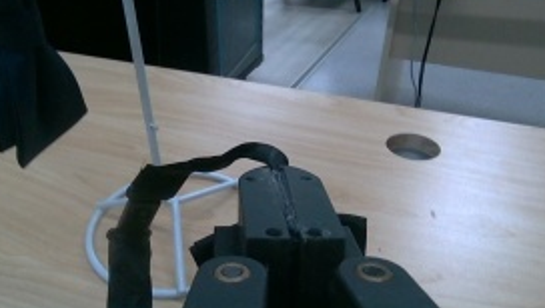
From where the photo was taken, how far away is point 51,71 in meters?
0.19

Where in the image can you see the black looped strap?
(131, 259)

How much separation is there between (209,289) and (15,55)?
0.505 ft

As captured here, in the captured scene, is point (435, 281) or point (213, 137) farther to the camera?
point (213, 137)

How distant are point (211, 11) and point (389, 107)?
1184 mm

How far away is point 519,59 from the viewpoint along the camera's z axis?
140.0 centimetres

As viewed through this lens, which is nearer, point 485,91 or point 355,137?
point 355,137

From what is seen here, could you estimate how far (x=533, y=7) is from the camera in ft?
4.33

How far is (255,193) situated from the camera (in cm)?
10.0

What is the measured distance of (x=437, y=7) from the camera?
4.575ft

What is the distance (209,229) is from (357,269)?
0.26m

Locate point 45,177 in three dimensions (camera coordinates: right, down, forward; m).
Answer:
(-0.202, 0.020, 0.372)

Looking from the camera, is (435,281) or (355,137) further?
(355,137)

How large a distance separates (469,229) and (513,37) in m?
1.26

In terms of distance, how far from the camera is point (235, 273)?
0.07 m

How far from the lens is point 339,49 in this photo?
2.56m

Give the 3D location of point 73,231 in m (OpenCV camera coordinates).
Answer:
(-0.150, 0.058, 0.315)

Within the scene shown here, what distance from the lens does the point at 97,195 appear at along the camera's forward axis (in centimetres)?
35.2
